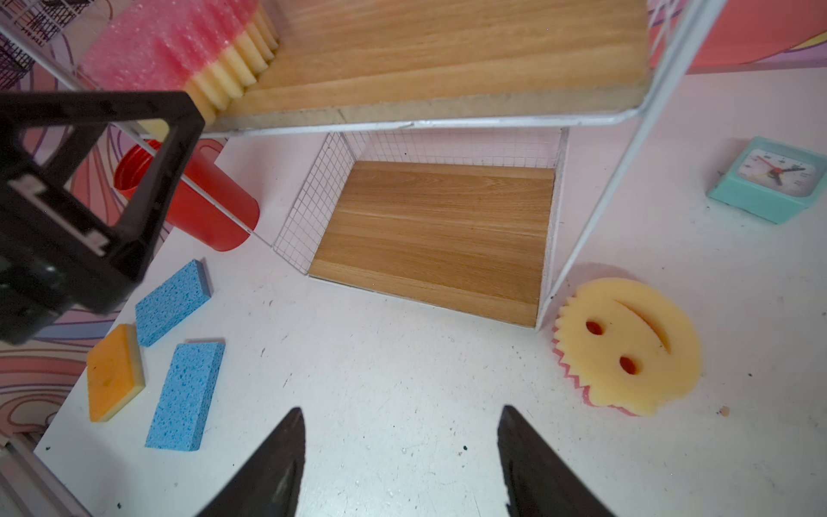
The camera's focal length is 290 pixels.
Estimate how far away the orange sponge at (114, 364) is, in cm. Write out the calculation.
Actual size ≈ 11.8 cm
Edges: (112, 331), (118, 411)
Size in pixels = √((118 - 112)² + (411 - 331)²) = 80 px
Depth = focal length · actual size / size in pixels = 290 · 11.8 / 80 = 42.8 cm
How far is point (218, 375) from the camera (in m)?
0.390
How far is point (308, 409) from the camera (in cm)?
33.5
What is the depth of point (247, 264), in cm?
46.1
